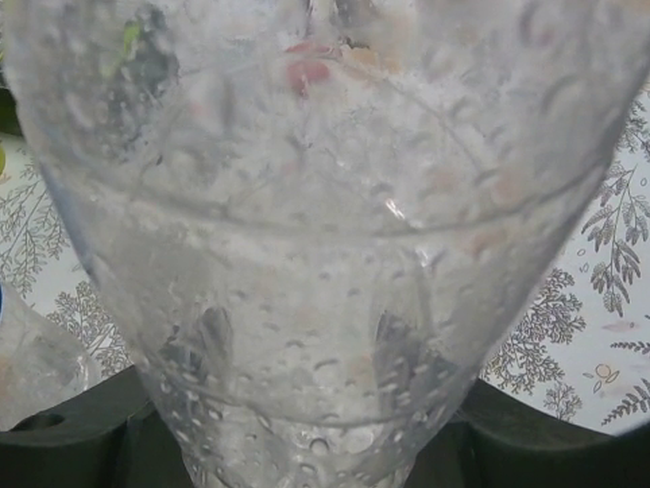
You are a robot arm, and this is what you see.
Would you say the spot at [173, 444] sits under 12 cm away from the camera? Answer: Yep
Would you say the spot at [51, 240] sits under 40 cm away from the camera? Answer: Yep
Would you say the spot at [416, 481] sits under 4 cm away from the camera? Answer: Nope
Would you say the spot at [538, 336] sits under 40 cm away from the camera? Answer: Yep
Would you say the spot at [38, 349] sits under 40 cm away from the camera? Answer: Yep
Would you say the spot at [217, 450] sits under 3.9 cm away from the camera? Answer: Nope
